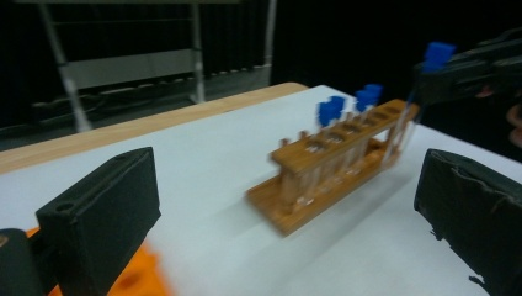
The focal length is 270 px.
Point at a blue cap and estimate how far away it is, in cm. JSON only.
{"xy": [437, 54], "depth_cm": 19.3}
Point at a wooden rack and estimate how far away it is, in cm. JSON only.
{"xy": [318, 181], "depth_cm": 29.3}
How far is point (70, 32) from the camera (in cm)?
157.3
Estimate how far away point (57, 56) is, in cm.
133.4
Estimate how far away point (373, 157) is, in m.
0.377
